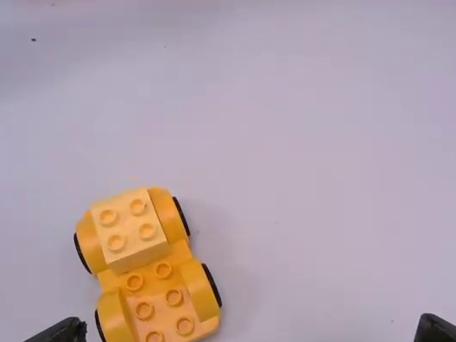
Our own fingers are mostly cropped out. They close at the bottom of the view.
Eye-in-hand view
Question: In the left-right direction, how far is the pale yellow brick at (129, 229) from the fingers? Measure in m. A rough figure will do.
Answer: 0.06 to the left

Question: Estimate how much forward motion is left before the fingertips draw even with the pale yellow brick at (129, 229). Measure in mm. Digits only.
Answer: 83

